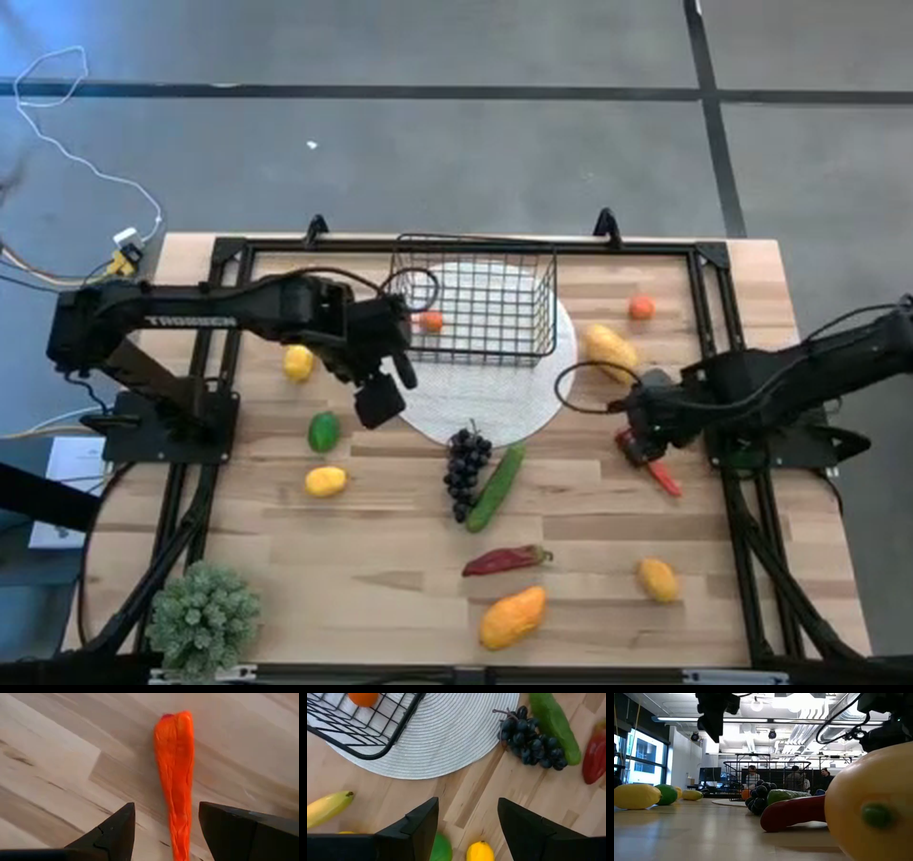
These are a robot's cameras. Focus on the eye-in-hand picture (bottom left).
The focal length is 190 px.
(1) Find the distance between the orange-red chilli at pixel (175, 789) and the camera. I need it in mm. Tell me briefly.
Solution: Approximately 153 mm.
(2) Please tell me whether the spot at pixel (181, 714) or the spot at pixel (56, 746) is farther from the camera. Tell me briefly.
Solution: That would be the spot at pixel (56, 746).
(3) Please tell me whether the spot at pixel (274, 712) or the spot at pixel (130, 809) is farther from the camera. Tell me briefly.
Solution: The spot at pixel (274, 712) is further away.
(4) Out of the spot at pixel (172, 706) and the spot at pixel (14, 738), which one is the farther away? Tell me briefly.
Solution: The spot at pixel (14, 738) sits farther back.
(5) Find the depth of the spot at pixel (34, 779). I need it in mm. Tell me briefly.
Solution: That's 187 mm.
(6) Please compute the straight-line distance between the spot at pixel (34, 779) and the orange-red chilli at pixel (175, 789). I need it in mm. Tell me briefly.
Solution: My estimate is 142 mm.
